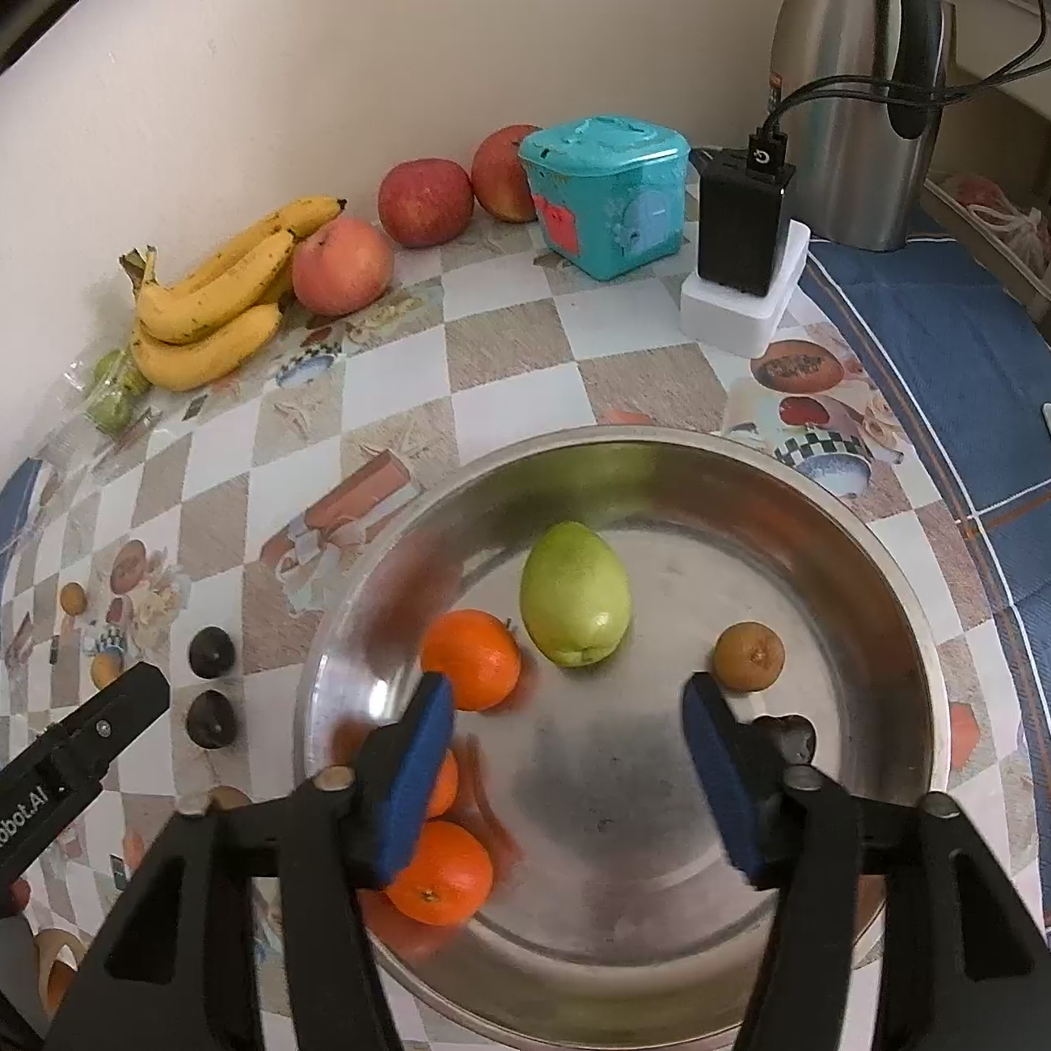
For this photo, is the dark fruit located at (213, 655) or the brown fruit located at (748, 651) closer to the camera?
The brown fruit is closest.
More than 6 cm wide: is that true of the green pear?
no
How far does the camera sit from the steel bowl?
The depth is 14.4 cm.
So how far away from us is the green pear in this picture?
About 15.9 cm from the camera.
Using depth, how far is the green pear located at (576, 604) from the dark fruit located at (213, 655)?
Roughly 18.0 cm in a straight line.
